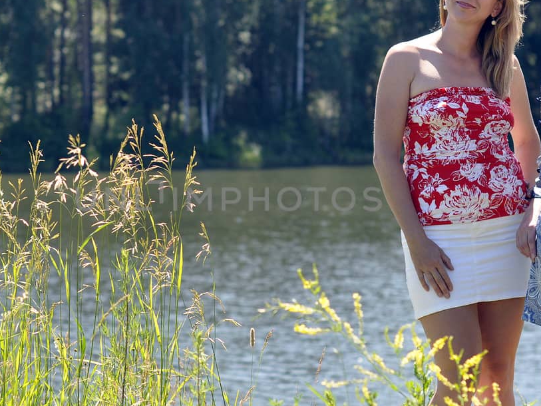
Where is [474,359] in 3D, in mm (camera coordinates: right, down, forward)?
(388, 299, 4182)

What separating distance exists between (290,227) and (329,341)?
724 inches

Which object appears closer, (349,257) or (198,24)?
(349,257)

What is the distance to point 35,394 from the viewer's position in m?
6.08

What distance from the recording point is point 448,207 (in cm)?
613

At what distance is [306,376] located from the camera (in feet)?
61.8

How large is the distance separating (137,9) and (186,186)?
64.8 m

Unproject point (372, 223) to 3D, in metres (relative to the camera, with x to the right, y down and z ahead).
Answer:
(1.88, 0.39, 40.49)

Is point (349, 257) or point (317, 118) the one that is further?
point (317, 118)

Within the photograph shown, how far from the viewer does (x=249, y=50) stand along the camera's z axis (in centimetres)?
7242

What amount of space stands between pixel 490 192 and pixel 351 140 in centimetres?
6169

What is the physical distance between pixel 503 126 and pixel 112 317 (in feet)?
4.40

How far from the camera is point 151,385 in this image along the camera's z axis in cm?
597

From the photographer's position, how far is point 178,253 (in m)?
7.28

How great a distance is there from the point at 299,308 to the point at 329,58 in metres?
64.3

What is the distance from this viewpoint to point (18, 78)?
6429 cm

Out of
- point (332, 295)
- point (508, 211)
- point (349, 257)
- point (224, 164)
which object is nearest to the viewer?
point (508, 211)

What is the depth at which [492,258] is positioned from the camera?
617 cm

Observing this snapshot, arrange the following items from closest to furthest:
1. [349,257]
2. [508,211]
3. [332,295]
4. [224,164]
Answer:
[508,211], [332,295], [349,257], [224,164]

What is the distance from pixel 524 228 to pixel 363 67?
2560 inches

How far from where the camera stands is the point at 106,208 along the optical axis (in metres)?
5.96

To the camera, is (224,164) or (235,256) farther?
(224,164)

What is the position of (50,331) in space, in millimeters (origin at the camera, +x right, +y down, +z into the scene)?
(-611, 357, 6060)
